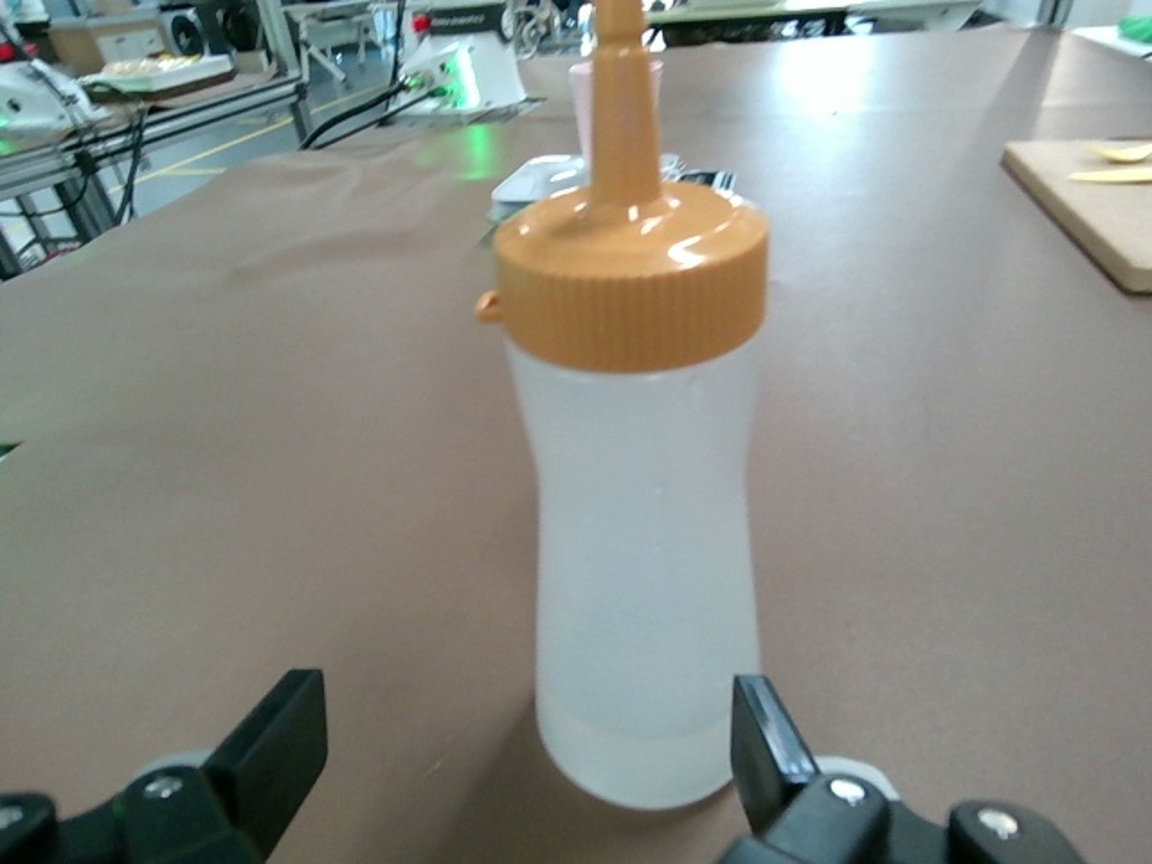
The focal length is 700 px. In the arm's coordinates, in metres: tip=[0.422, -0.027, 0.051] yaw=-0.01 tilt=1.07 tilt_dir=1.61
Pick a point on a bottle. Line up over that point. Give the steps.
Bottle: pixel (639, 522)
Where the gripper would land: (563, 811)
Error right in the picture ~ 0.028 m
Error up in the picture ~ 0.008 m
Picture right, in the arm's axes = (cos(yaw), sin(yaw)) = (cos(-0.01), sin(-0.01)) = (1.000, -0.010)
Picture up, in the arm's axes = (-sin(yaw), cos(yaw)) = (0.010, 1.000)
Move = error right * picture right + error up * picture up = 0.028 * (1.000, -0.010) + 0.008 * (0.010, 1.000) = (0.028, 0.008) m
Target = tip + move = (0.422, -0.027) + (0.028, 0.008) = (0.450, -0.019) m
Length of the move = sqrt(0.028**2 + 0.008**2) = 0.029 m
Lined up before the move (within 0.02 m)? 0.029 >= 0.02, so no
